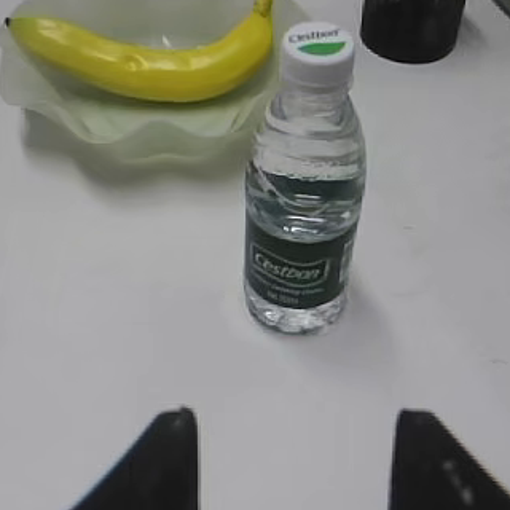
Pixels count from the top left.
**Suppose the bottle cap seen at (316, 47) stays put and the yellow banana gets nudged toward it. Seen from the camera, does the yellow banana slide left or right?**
Right.

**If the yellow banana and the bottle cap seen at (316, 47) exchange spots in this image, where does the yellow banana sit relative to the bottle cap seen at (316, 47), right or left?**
Right.

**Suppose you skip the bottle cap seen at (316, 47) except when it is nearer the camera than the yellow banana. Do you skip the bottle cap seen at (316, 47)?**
No.

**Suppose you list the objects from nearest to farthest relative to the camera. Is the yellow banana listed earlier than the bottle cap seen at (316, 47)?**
No.

